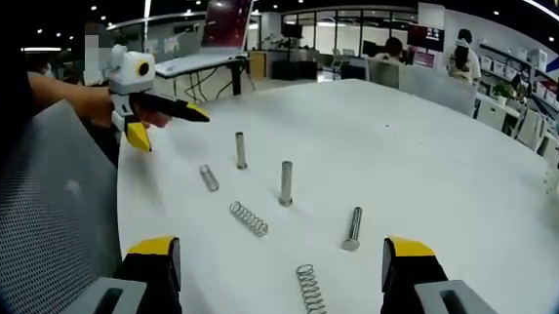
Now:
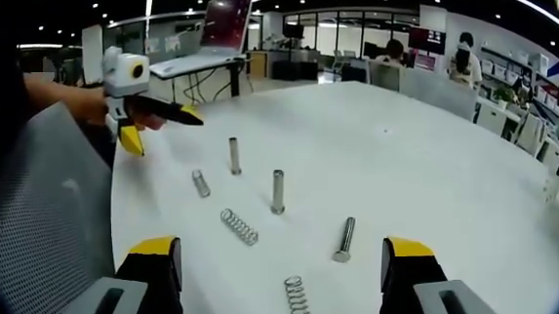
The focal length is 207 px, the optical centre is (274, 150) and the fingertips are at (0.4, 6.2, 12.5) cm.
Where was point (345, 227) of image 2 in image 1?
[352, 216]
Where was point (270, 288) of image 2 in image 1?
[280, 279]
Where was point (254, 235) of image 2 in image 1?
[264, 226]
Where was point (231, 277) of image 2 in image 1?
[242, 268]
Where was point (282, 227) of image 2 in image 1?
[290, 219]
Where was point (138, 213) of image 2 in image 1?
[143, 209]
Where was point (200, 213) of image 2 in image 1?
[208, 206]
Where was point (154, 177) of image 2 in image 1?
[159, 174]
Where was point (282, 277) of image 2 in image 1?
[293, 266]
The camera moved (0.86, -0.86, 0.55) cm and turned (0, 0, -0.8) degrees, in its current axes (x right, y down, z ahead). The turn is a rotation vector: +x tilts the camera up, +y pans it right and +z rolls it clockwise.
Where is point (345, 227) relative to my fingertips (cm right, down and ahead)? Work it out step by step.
Match in image 1: (352, 216)
Lens distortion: small
Without the rotation = (352, 216) rotated by (0, 0, 0.8) degrees = (351, 217)
Shift in y = 217 - 227 = -10 px
Pixels from centre = 217 - 150 = 67 px
Depth = (focal length * move down - pixels from centre * move ahead) / shift = (207 * (-0.86) - 67 * 0.55) / (-10) = (-178.02 - 36.85) / (-10) = -214.87 / (-10) = 21.5 cm
Right of the camera ~ 8.1 cm
Down from the camera ~ 8.8 cm
Offset = (right, down, depth) - fingertips = (8.1, 8.8, 21.5) - (0.4, 6.2, 12.5) = (7.7, 2.6, 9.0) cm
If I closed now, would that point be between the fingertips? no
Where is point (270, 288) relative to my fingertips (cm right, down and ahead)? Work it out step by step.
Match in image 1: (280, 279)
Lens distortion: too large to triangulate
Depth by eye ~ 15.7 cm
Right of the camera ~ -0.3 cm
Down from the camera ~ 12.5 cm
Offset = (right, down, depth) - fingertips = (-0.3, 12.5, 15.7) - (0.4, 6.2, 12.5) = (-0.7, 6.3, 3.2) cm
If I closed now, would that point be between the fingertips? no
